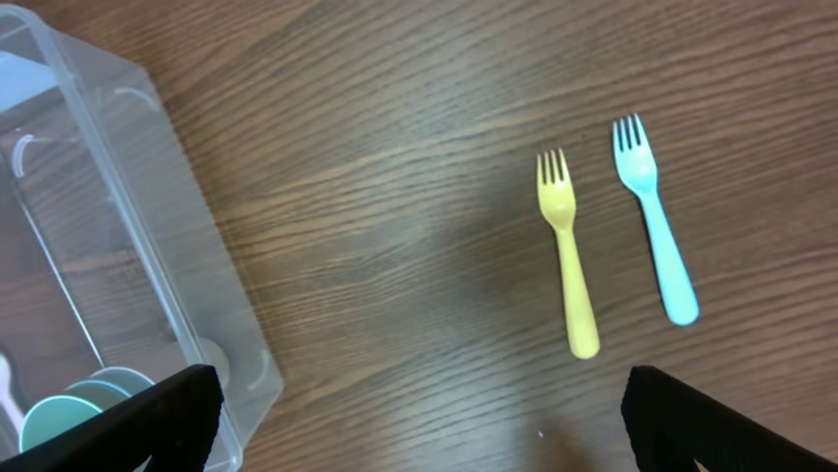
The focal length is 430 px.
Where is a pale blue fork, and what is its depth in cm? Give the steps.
Position in the image: (633, 150)
Edge pixels: (621, 120), (688, 323)
Size in pixels = √((688 - 621)² + (323 - 120)²) = 214 px
Actual size ≈ 15.6 cm
Distance from the camera = focal length × actual size / size in pixels = 430 × 15.6 / 214 = 31.3 cm
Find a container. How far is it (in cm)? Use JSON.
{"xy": [123, 295], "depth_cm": 37.3}
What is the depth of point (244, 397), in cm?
29.8
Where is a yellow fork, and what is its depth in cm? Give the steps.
Position in the image: (557, 201)
Edge pixels: (547, 152), (588, 357)
Size in pixels = √((588 - 547)² + (357 - 152)²) = 209 px
Actual size ≈ 15.8 cm
Distance from the camera = focal length × actual size / size in pixels = 430 × 15.8 / 209 = 32.5 cm
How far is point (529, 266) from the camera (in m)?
0.326
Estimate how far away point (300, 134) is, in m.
0.333
